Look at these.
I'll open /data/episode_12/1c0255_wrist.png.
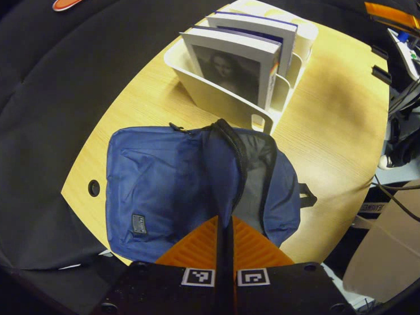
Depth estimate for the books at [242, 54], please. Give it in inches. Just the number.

8.5

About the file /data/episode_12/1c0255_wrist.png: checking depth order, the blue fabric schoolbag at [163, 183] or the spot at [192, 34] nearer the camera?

spot at [192, 34]

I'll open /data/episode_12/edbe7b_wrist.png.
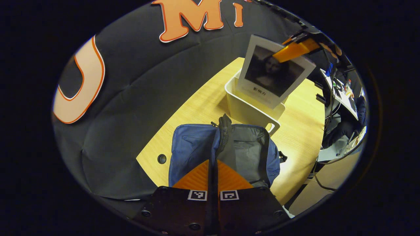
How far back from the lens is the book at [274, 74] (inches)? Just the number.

7.7

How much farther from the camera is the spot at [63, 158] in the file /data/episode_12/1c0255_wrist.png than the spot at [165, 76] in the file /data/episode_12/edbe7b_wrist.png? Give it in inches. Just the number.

3.3

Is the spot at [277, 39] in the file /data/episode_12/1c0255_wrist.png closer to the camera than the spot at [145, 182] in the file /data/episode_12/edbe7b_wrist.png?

yes

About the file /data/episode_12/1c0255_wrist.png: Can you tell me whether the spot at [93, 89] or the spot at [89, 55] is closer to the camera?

spot at [89, 55]

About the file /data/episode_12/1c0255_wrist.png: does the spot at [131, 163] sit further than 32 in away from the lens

no

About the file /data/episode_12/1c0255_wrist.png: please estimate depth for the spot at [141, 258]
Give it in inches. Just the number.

11.7

